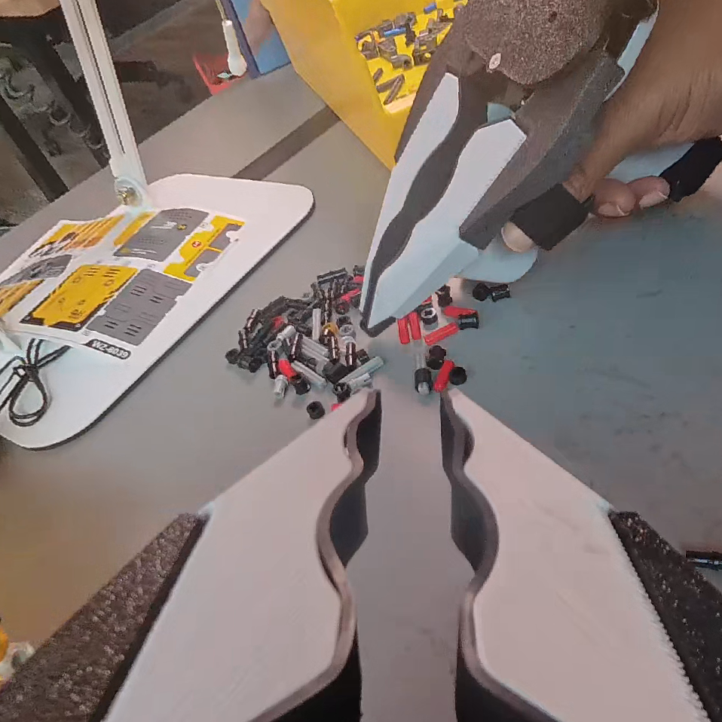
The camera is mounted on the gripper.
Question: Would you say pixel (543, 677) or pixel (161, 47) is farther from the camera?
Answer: pixel (161, 47)

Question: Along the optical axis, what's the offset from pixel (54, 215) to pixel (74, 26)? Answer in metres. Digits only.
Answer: -0.148

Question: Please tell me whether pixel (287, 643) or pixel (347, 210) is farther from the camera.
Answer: pixel (347, 210)

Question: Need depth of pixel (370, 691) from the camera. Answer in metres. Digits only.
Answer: 0.172

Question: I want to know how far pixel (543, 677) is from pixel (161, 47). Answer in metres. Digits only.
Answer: 3.637

